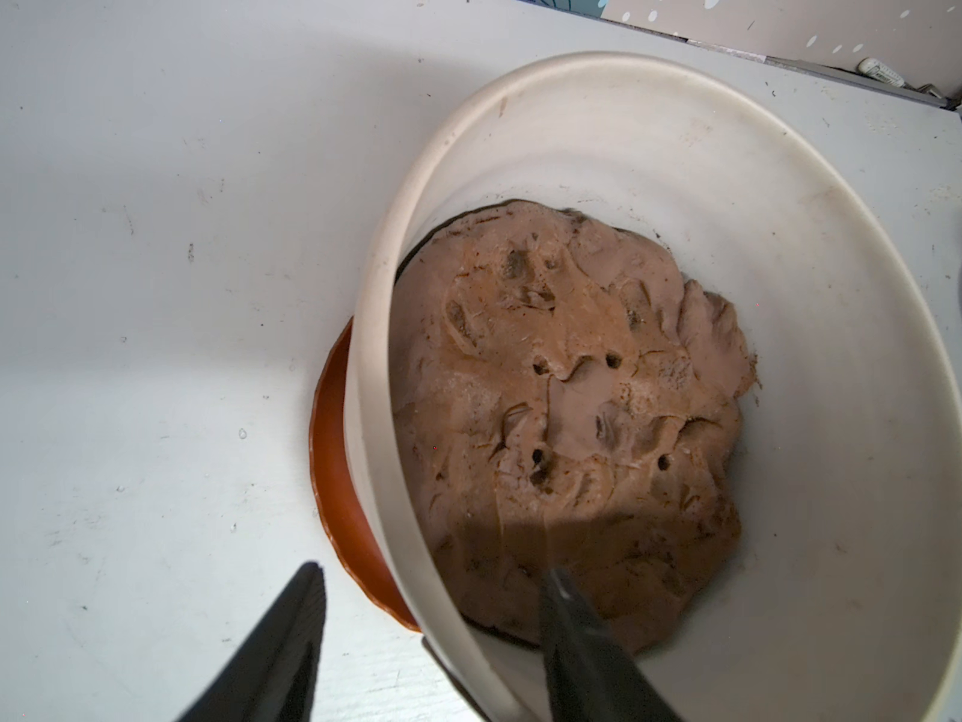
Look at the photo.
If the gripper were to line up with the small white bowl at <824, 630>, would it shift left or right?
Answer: right
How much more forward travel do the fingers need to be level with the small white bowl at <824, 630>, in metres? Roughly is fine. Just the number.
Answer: 0.02
